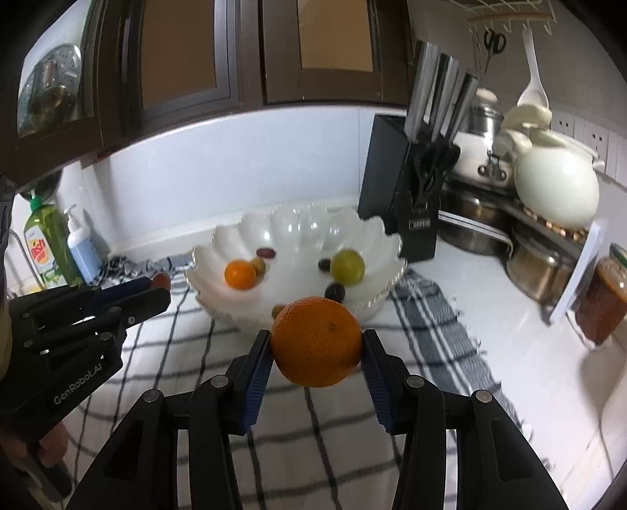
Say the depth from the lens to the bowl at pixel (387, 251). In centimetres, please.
31.1 centimetres
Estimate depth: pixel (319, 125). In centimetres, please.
38.9 centimetres
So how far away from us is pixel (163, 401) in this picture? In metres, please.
0.063 metres
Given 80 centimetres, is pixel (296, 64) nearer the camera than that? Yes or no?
Yes
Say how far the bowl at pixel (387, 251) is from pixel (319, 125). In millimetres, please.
268 millimetres
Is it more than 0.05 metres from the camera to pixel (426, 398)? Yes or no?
Yes
